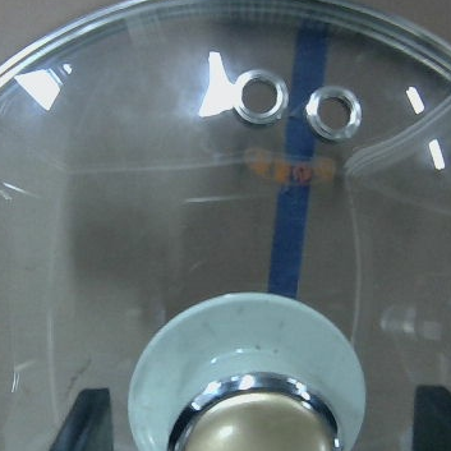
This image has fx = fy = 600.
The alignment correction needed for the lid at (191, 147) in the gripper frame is 2.2 centimeters to the left and 6.9 centimeters up.
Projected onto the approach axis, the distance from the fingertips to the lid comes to 4.7 centimeters.
